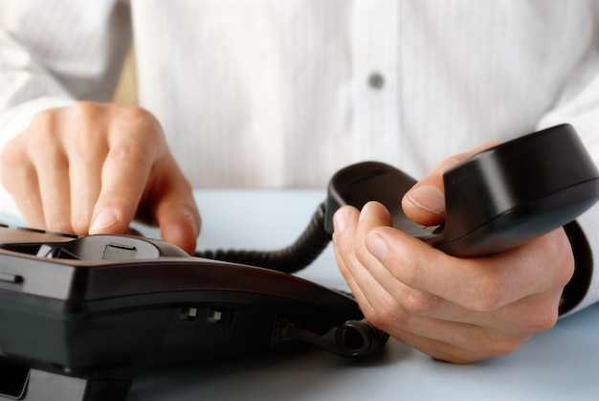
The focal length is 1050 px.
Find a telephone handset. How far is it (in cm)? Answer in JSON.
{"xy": [487, 193], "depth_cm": 48.3}
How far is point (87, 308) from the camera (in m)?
0.47
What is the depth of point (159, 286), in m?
0.49
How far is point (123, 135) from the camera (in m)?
0.72
